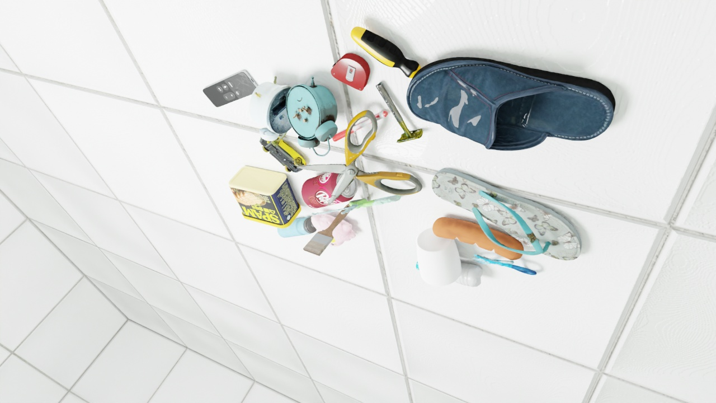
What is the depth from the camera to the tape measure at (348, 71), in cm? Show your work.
Edges: (333, 65), (367, 83)
Actual span parallel to the image plane ≈ 5.8 cm
Span in pixels = √((367 - 333)² + (83 - 65)²) = 38 px
Focal length ≈ 510 px
Distance from the camera = focal length × actual span / span in pixels = 510 × 5.8 / 38 = 77.8 cm
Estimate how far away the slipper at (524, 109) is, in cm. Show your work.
Edges: (408, 88), (608, 127)
Actual span parallel to the image plane ≈ 26.2 cm
Span in pixels = √((608 - 408)² + (127 - 88)²) = 204 px
Distance from the camera = focal length × actual span / span in pixels = 510 × 26.2 / 204 = 65.5 cm
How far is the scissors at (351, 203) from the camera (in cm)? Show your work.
Edges: (315, 214), (392, 195)
Actual span parallel to the image plane ≈ 14.7 cm
Span in pixels = √((392 - 315)² + (214 - 195)²) = 79 px
Distance from the camera = focal length × actual span / span in pixels = 510 × 14.7 / 79 = 94.9 cm
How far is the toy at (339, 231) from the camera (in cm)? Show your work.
Edges: (310, 220), (357, 233)
Actual span parallel to the image plane ≈ 10.5 cm
Span in pixels = √((357 - 310)² + (233 - 220)²) = 49 px
Distance from the camera = focal length × actual span / span in pixels = 510 × 10.5 / 49 = 109.3 cm
